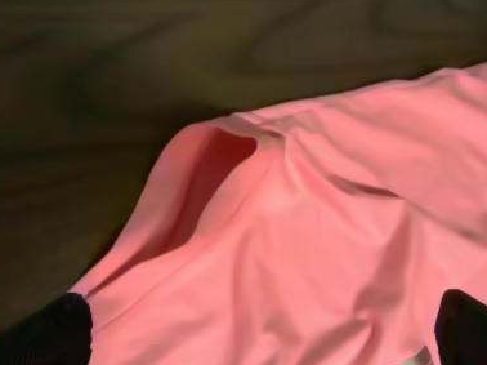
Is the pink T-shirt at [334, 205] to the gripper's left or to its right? Right
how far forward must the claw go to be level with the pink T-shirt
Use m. 0.154 metres
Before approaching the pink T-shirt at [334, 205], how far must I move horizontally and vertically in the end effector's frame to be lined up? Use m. Right 0.050 metres / down 0.066 metres
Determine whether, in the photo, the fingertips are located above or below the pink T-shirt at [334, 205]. Below
